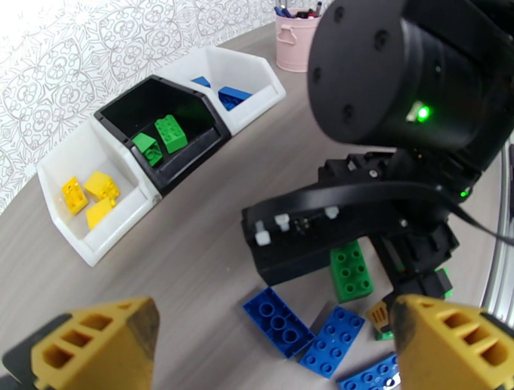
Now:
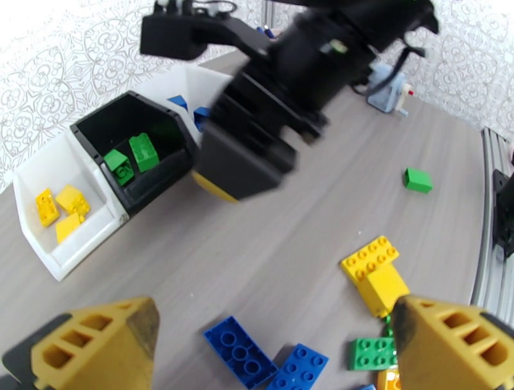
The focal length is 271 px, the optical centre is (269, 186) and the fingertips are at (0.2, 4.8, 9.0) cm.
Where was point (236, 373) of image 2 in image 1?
[275, 342]
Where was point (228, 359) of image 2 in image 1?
[267, 329]
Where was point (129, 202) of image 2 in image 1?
[161, 182]
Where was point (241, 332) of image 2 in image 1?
[279, 302]
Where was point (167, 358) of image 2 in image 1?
[206, 331]
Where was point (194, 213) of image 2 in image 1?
[228, 188]
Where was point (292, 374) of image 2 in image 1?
[332, 335]
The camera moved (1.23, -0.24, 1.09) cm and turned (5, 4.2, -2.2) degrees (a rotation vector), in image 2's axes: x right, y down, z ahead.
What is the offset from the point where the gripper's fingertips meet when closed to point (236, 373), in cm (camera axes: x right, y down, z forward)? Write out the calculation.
Match in image 1: (275, 342)
Lens distortion: too large to triangulate
Depth ~ 17.5 cm
Right of the camera ~ -2.7 cm
Down from the camera ~ 15.2 cm
Offset = (right, down, depth) - fingertips = (-2.7, 15.2, 17.5) - (0.2, 4.8, 9.0) = (-2.9, 10.4, 8.5) cm
Is that point where the fingertips would close? no
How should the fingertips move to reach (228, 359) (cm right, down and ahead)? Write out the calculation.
Match in image 1: (267, 329)
Lens distortion: too large to triangulate
Depth ~ 18.4 cm
Right of the camera ~ -3.4 cm
Down from the camera ~ 14.3 cm
Offset = (right, down, depth) - fingertips = (-3.4, 14.3, 18.4) - (0.2, 4.8, 9.0) = (-3.6, 9.5, 9.4) cm
Is that point where the fingertips would close? no
